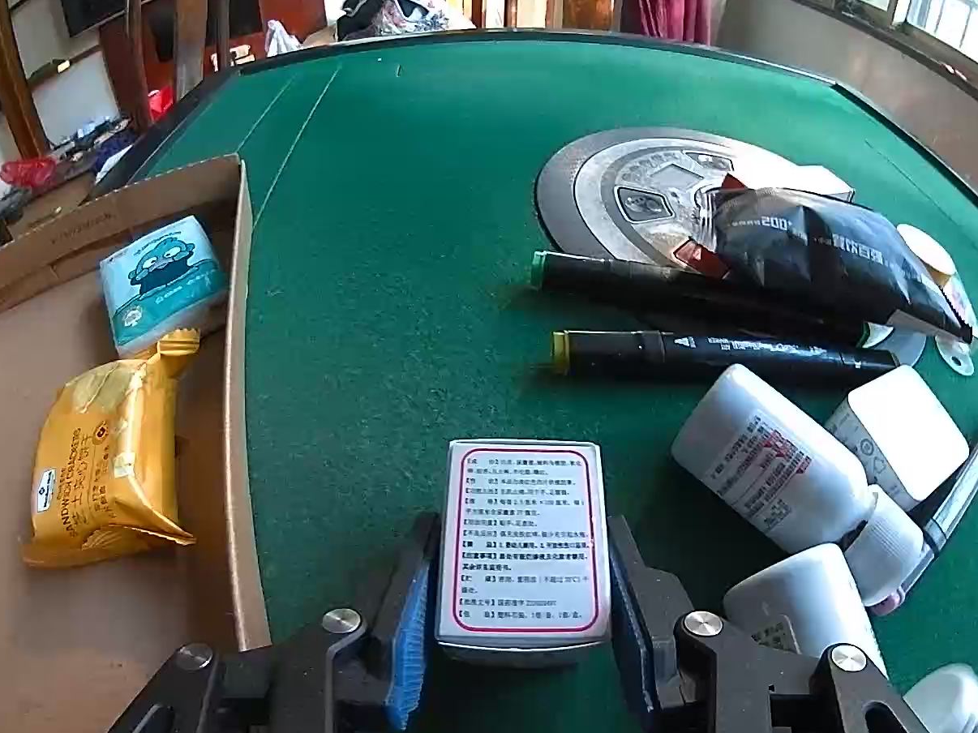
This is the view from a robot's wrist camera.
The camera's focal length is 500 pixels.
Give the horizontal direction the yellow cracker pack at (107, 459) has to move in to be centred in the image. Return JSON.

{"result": "right"}

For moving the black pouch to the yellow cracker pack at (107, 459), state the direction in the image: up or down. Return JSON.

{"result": "down"}

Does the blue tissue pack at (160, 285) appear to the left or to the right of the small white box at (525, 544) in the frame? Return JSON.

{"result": "left"}

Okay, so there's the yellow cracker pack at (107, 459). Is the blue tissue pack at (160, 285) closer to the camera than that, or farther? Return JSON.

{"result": "farther"}

